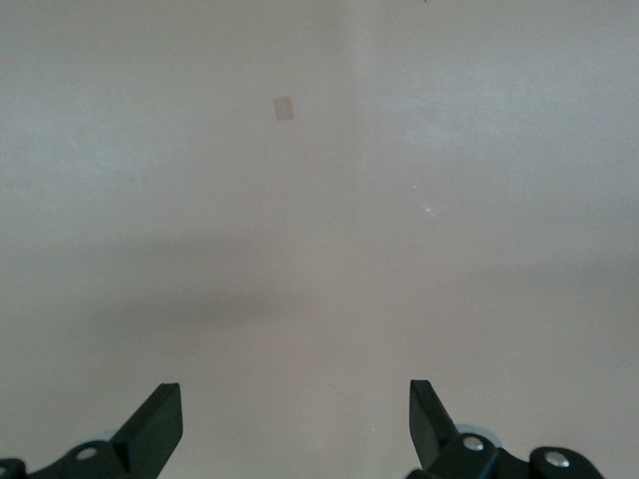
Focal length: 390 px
What is the depth value of pixel <266, 140>?
Answer:
0.530 meters
Let me know the depth of pixel <615, 259>.
Answer:
0.567 meters
I need to know if pixel <398, 435> is closer than 0.4 meters to the camera. True or false?
Answer:
false
Compute the norm of the vector from pixel <88, 124> to pixel <266, 140>.
Answer:
0.244 meters
What's the depth of pixel <616, 44> in this frame?
Answer:
0.508 meters
camera to pixel <579, 374> distance pls
Answer:
0.605 meters
distance from camera to pixel <88, 124>?
Answer:
0.524 meters
Tell me the distance between the camera and pixel <44, 97>.
Answer:
0.517 meters
